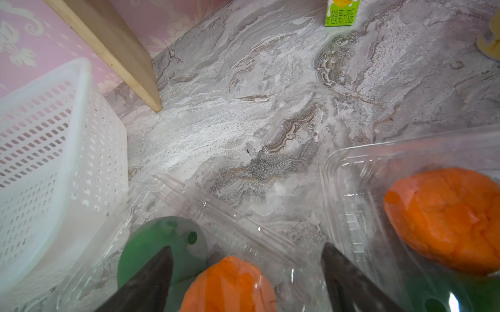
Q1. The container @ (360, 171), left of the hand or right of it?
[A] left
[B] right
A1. B

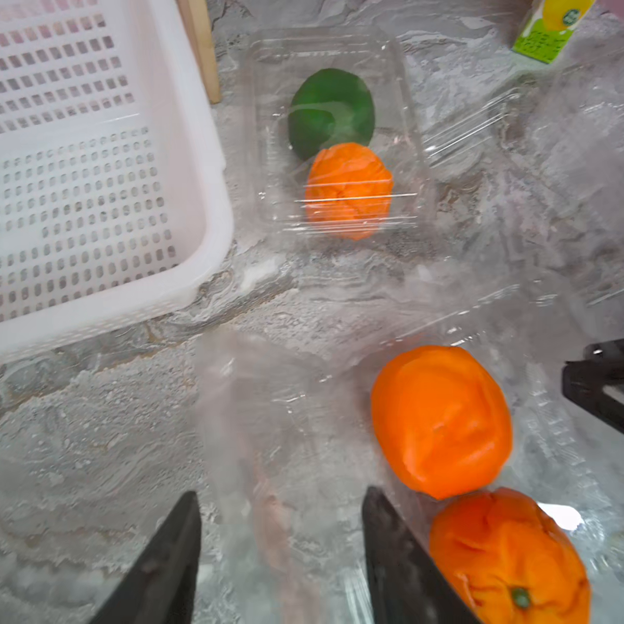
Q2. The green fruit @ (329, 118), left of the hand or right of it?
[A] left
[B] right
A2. B

